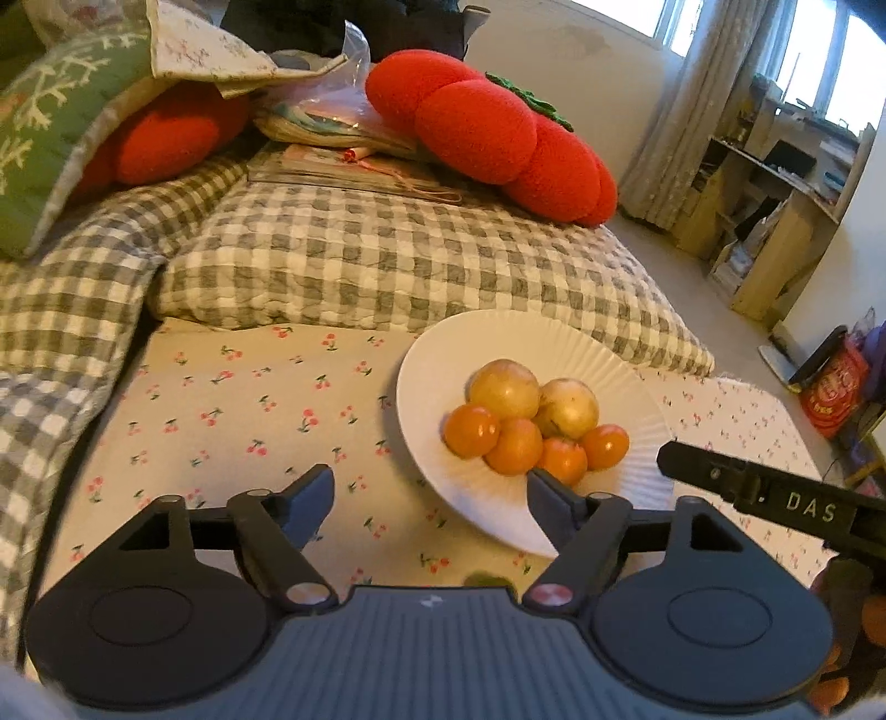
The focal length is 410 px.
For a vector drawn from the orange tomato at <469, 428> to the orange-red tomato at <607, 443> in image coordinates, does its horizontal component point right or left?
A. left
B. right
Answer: B. right
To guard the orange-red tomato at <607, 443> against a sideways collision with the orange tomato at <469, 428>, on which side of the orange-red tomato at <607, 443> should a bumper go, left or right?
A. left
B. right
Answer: A. left
